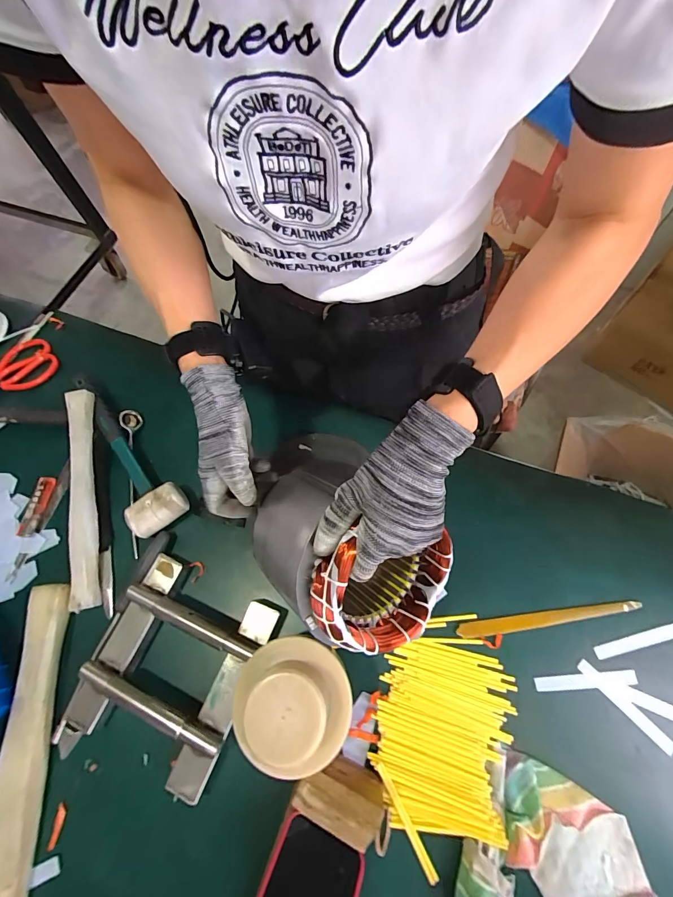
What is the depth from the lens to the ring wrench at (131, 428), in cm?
52.7
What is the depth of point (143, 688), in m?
0.401
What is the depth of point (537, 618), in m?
0.427
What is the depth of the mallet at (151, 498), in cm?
51.8
